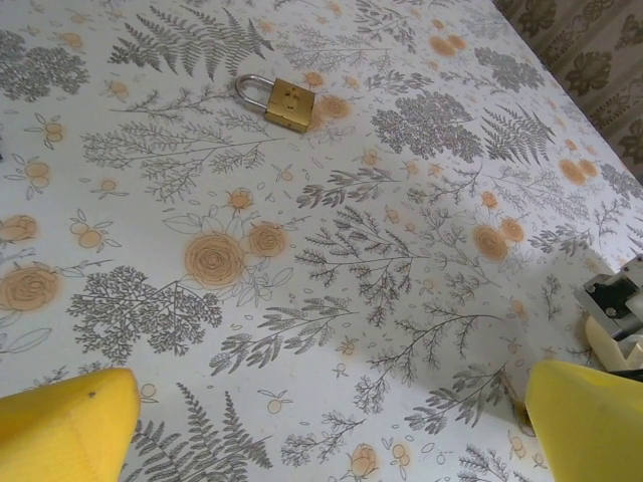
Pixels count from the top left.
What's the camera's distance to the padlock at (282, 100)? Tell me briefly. The depth is 13.6 inches.
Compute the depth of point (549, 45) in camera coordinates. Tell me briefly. Point (549, 45) sits about 26.3 inches away.
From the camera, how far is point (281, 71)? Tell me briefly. The camera is 15.3 inches from point (281, 71).
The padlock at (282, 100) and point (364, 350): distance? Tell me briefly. Around 8.8 inches, point to point.
